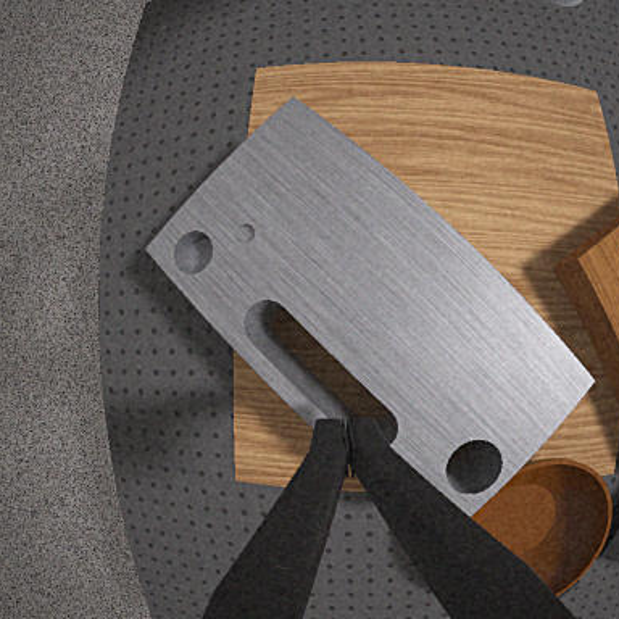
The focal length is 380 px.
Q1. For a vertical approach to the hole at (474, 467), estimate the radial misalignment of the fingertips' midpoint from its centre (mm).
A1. 66

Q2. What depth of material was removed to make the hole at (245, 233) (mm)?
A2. 4

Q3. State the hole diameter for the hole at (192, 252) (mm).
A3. 22

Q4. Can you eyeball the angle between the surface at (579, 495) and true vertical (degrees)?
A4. 44

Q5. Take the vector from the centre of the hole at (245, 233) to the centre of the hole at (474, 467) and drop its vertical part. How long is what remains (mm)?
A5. 156

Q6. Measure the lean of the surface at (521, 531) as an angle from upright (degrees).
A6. 90

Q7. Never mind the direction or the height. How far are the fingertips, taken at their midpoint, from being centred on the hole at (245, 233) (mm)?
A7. 97

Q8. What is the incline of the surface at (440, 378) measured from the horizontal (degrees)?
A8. 0

